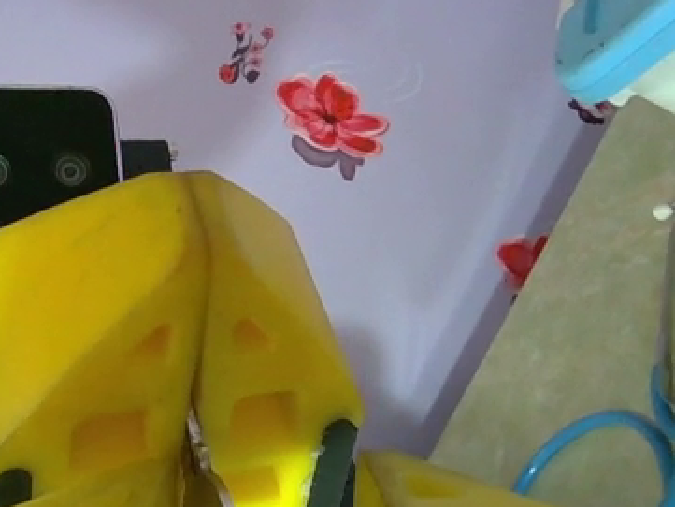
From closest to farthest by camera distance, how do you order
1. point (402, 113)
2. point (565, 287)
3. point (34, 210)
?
point (34, 210), point (565, 287), point (402, 113)

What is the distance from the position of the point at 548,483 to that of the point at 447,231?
295 millimetres

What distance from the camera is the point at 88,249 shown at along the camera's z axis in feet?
0.274

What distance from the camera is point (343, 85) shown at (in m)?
0.721

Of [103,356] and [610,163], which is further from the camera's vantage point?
[610,163]

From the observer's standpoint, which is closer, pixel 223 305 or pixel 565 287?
pixel 223 305

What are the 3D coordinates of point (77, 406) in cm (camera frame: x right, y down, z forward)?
(-2.9, 1.7, 8.0)

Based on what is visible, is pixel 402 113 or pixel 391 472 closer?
pixel 391 472

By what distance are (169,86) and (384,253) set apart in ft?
0.881

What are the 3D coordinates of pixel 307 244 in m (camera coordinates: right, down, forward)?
(-0.031, -0.010, 0.724)

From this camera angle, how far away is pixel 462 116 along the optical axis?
2.463ft

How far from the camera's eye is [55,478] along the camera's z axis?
8.3cm

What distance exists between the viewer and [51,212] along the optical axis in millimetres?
89

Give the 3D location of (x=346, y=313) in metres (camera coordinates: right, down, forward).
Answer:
(0.008, 0.059, 0.737)

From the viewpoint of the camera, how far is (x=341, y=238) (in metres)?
0.732

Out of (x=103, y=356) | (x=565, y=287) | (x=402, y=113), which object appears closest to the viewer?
(x=103, y=356)

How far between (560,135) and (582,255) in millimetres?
193

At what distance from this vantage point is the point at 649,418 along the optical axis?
0.470 m

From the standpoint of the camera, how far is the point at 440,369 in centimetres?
76.2

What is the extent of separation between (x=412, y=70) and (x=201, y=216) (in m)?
0.685

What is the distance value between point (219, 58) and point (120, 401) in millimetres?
650

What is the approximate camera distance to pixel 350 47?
0.720 m

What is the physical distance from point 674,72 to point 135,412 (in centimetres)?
32.4
